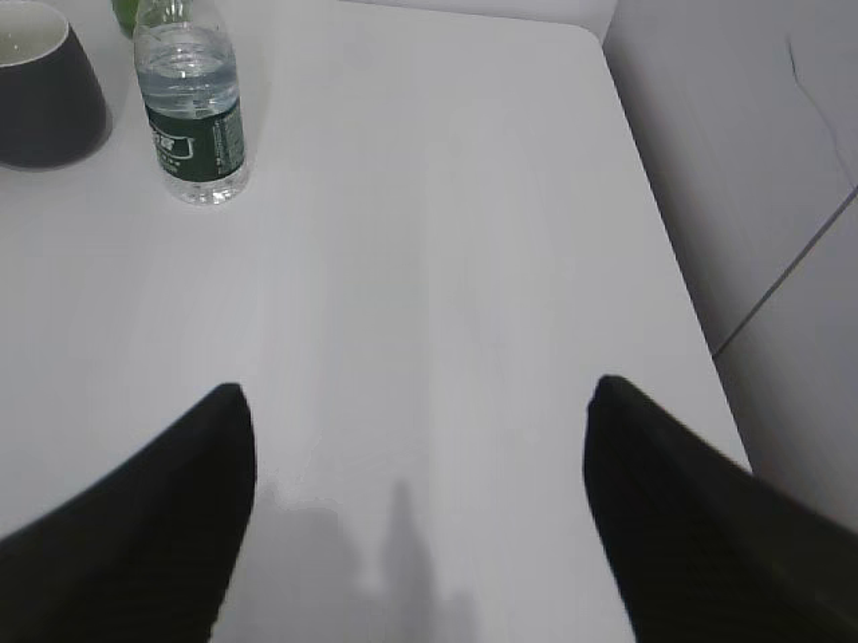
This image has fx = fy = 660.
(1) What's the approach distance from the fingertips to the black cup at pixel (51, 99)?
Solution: 335 millimetres
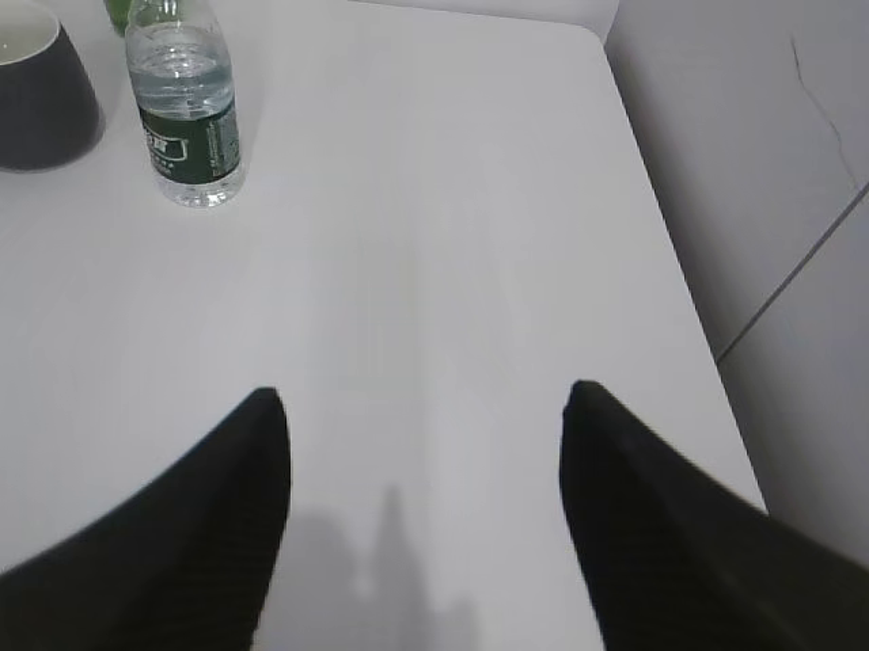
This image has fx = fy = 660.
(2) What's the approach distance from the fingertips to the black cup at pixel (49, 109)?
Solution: 338 millimetres
